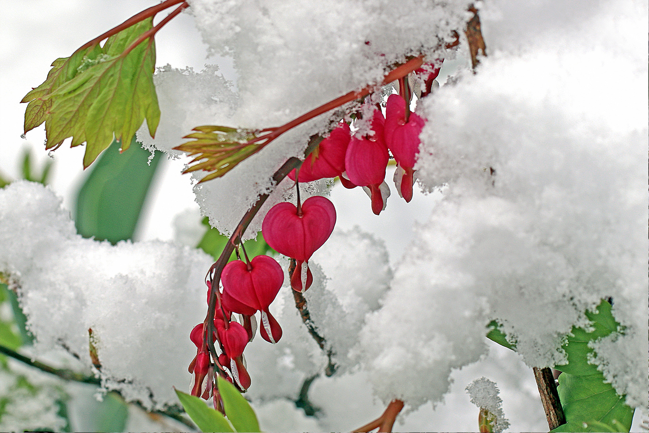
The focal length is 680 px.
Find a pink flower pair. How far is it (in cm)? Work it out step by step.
Pixel: (377, 153)
Edge pixels: (372, 210), (403, 98)
Size in pixels = √((403 - 372)² + (210 - 98)²) = 116 px
Real size ≈ 3.6 cm
Depth = focal length × real size / size in pixels = 680 × 3.6 / 116 = 21.1 cm
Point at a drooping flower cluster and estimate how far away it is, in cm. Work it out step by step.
Pixel: (306, 230)
Edge pixels: (192, 393), (433, 66)
Size in pixels = √((433 - 192)² + (393 - 66)²) = 406 px
Real size ≈ 13.2 cm
Depth = focal length × real size / size in pixels = 680 × 13.2 / 406 = 22.1 cm
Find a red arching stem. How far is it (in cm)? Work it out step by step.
Pixel: (339, 101)
Edge pixels: (247, 144), (422, 59)
Size in pixels = √((422 - 247)² + (144 - 59)²) = 195 px
Real size ≈ 5.4 cm
Depth = focal length × real size / size in pixels = 680 × 5.4 / 195 = 18.8 cm
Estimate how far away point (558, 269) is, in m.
0.178
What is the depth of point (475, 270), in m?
0.180
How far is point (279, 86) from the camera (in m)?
0.200
